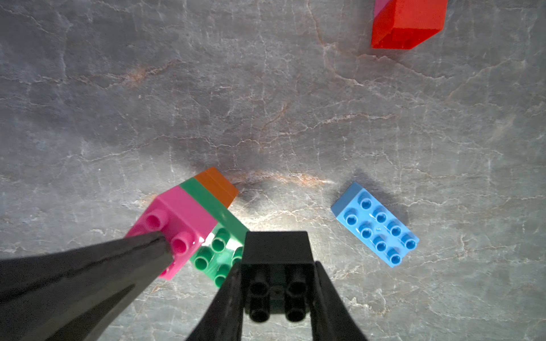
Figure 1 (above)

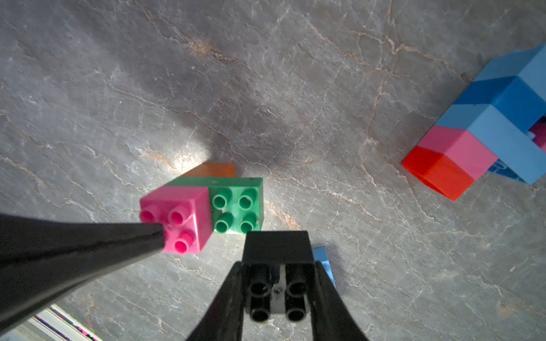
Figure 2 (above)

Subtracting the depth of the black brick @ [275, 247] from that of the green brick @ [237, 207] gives 1.6 inches.
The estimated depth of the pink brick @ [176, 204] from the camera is 4.1 inches.
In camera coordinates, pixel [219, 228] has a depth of 5.0 inches.
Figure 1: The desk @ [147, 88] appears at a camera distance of 6.2 inches.
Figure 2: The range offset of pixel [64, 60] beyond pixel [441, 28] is 0.8 inches.
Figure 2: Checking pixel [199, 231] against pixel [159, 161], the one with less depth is pixel [199, 231].
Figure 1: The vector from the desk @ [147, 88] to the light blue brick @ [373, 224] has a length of 8.3 inches.
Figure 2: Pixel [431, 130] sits 6.1 inches from the camera.
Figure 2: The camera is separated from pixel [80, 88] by 6.5 inches.
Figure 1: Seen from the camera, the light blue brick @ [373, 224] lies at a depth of 6.0 inches.
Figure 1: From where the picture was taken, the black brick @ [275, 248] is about 3.4 inches away.
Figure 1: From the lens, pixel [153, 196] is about 6.8 inches away.
